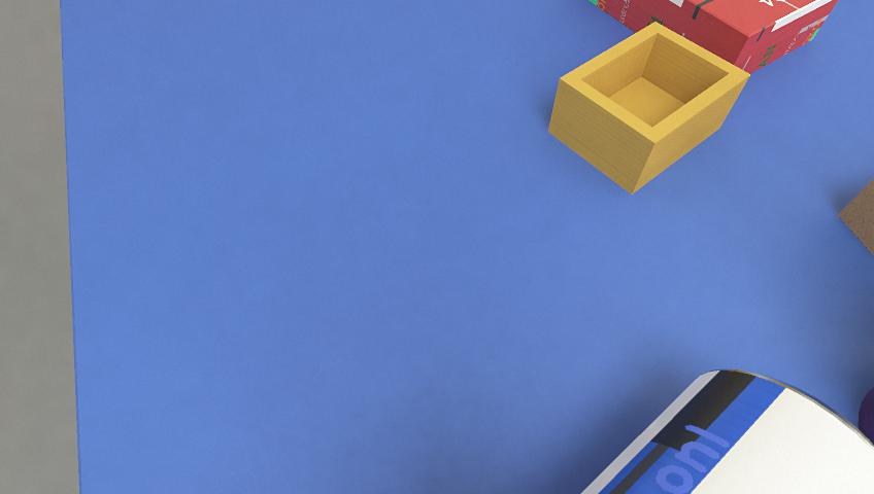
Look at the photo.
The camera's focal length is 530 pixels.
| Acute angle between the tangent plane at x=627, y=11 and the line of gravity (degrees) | 0° |
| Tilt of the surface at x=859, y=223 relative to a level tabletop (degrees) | 90° |
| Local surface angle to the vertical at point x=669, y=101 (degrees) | 88° |
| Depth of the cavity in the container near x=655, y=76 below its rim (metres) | 0.030m |
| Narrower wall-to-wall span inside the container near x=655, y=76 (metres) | 0.046m |
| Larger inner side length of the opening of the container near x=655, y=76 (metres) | 0.062m |
